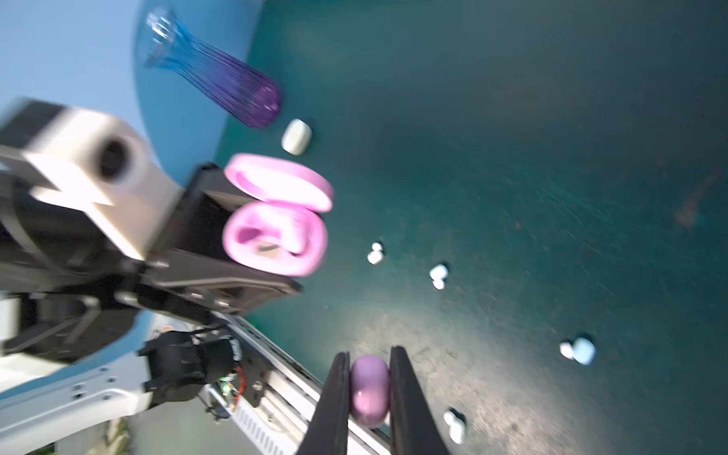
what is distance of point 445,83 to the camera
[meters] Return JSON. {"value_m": 0.381}
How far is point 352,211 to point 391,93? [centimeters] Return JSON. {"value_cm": 18.4}
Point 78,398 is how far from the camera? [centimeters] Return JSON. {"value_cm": 31.1}
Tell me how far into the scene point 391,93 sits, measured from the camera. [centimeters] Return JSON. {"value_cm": 42.3}
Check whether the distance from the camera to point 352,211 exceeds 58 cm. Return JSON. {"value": false}
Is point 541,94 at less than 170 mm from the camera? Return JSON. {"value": false}
